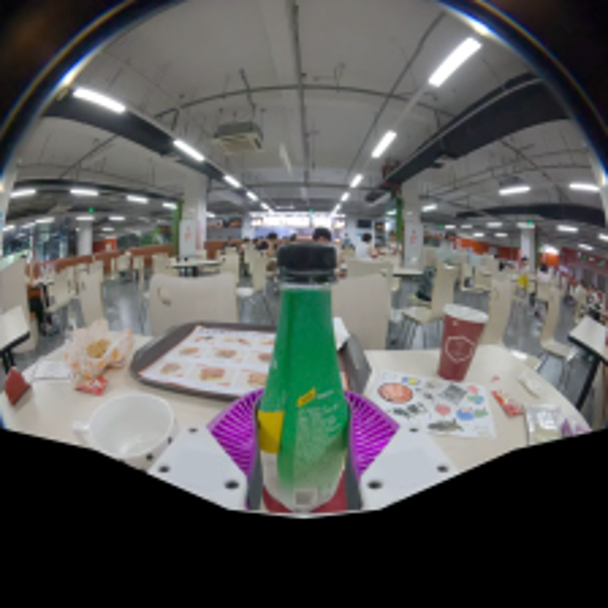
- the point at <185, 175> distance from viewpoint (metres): 5.47
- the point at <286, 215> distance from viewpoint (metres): 7.09
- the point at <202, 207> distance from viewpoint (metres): 6.06
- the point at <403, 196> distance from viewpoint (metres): 5.98
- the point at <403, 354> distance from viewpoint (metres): 0.47
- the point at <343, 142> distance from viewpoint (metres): 4.44
